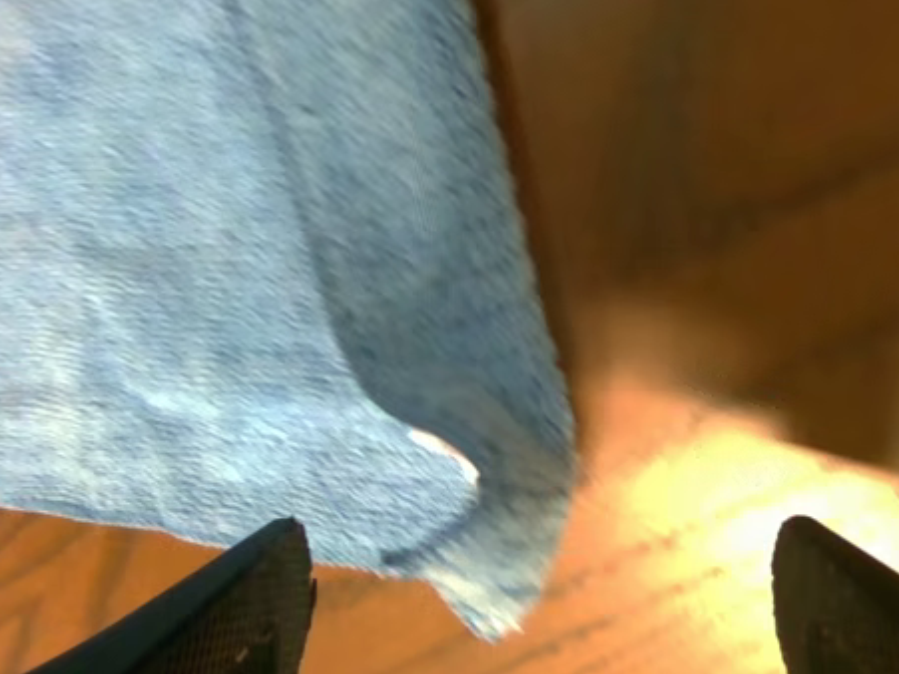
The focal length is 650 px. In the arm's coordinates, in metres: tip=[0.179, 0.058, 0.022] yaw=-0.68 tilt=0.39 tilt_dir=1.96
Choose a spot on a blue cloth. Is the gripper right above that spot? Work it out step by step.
Blue cloth: pixel (164, 258)
Going straight down, the gripper lands at: (597, 466)
Offset right in the image ≈ -0.106 m
Offset up in the image ≈ 0.036 m
Image right, in the arm's axes = (cos(yaw), sin(yaw)) = (cos(-0.68), sin(-0.68)) = (0.778, -0.629)
Image up, in the arm's axes = (-sin(yaw), cos(yaw)) = (0.629, 0.778)
Move = offset right * image right + offset up * image up = -0.106 * (0.778, -0.629) + 0.036 * (0.629, 0.778) = (-0.060, 0.095) m
Goal = tip + move = (0.179, 0.058) + (-0.060, 0.095) = (0.119, 0.153) m
Length of the move = sqrt((-0.060)^2 + 0.095^2) = 0.112 m
Lined up (within 0.02 m)? 0.112 >= 0.02, so no
